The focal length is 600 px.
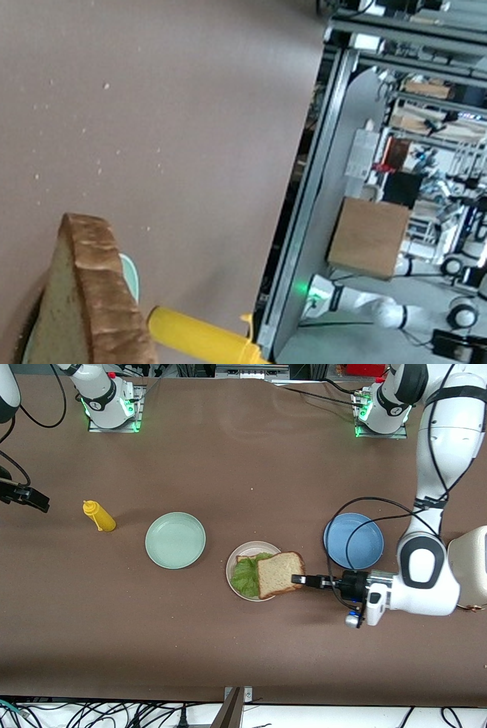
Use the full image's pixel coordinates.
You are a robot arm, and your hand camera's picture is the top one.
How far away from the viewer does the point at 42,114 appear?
442 millimetres

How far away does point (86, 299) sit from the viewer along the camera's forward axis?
168 millimetres

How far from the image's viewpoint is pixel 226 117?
90.4 cm

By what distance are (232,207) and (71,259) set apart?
0.91 m

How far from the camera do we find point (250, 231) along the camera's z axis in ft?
4.27

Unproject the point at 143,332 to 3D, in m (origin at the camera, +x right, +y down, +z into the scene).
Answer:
(-0.028, 0.043, 0.164)

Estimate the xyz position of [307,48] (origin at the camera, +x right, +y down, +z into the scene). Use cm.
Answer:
(13.2, -28.1, 134.9)

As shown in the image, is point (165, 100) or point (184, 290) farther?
point (184, 290)

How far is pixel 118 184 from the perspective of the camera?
1.976 ft

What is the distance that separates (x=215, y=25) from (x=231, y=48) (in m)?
0.09

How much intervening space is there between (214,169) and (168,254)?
0.544ft

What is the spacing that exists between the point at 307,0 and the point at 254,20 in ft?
1.13

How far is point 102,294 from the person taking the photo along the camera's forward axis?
17.4cm

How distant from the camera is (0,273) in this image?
0.43 meters

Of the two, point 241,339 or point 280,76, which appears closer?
point 241,339

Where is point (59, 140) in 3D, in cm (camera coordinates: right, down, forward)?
(-14.9, -3.4, 47.2)

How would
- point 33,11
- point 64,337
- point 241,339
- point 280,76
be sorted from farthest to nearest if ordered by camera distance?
point 280,76 > point 241,339 > point 33,11 > point 64,337

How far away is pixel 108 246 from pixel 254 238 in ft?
3.85

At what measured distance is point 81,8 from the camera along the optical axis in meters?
0.46

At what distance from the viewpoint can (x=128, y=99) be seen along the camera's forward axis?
0.57m

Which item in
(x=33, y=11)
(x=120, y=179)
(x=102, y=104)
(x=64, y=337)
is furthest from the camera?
(x=120, y=179)

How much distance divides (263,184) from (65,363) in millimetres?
1136

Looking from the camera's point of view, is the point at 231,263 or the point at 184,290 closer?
the point at 184,290
